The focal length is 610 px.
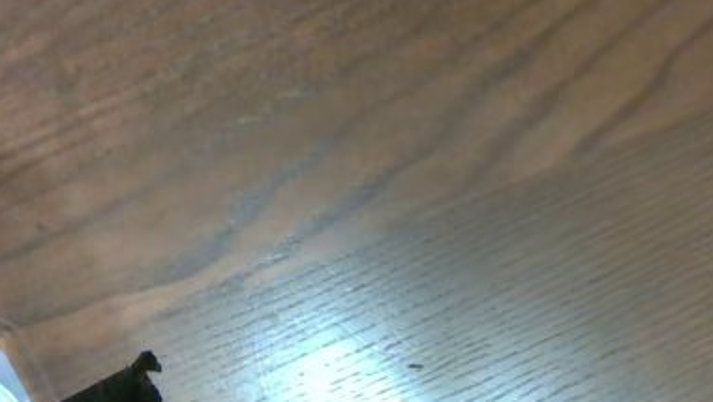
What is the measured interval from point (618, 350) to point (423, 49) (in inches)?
5.97

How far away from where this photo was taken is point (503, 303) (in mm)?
250

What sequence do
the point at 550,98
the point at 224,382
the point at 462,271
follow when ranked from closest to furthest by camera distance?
the point at 550,98
the point at 462,271
the point at 224,382

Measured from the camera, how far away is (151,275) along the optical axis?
26.2 cm

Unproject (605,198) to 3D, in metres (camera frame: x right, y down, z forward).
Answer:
(0.101, -0.001, 0.235)

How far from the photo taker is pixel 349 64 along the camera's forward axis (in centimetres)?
23.3

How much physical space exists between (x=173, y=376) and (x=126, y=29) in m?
0.14

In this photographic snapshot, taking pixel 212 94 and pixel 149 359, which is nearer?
pixel 212 94

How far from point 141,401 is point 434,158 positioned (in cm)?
16.1

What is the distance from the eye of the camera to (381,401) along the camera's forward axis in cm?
26.6

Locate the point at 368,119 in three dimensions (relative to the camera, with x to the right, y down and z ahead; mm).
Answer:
(6, -32, 237)

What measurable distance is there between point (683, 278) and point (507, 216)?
0.08 m

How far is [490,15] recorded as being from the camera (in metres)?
0.22

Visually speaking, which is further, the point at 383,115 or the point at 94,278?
the point at 94,278

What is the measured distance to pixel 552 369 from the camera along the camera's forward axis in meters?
0.26

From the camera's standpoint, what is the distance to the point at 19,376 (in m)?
0.28

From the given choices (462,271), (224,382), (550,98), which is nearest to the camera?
(550,98)

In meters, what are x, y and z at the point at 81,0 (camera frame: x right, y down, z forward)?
(-0.099, -0.073, 0.238)

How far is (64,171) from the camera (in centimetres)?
25.5

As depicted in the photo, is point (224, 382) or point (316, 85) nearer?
point (316, 85)

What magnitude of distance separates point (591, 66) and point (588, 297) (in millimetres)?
96

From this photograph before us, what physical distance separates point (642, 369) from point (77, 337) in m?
0.24

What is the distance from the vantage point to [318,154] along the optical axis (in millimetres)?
243
